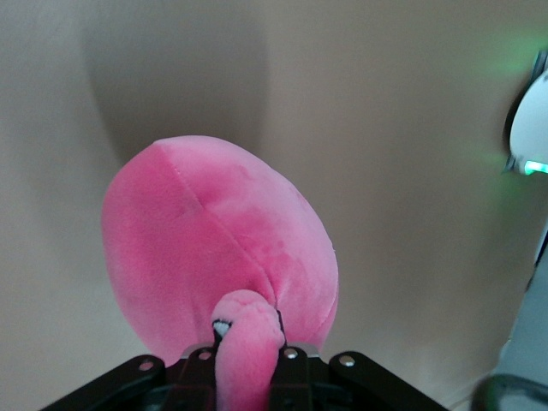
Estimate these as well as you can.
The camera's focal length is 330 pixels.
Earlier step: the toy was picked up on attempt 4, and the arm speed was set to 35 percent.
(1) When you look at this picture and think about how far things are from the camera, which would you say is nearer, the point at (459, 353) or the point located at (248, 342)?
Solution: point located at (248, 342)
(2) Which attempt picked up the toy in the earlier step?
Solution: Attempt 4
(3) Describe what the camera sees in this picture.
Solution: A rounded pink plush object with a smaller pink part sits at the black gripper, in front of a plain pale greyish surface. A white device with a glowing green light is at the upper right. A soft shadow falls on the surface behind the plush.
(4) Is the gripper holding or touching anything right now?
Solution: Yes, it appears to be holding a soft pink plush object.
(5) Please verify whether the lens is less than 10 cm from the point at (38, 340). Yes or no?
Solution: no
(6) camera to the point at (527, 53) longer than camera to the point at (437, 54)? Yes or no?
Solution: yes
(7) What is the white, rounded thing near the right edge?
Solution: It looks like a device with a glowing green light.
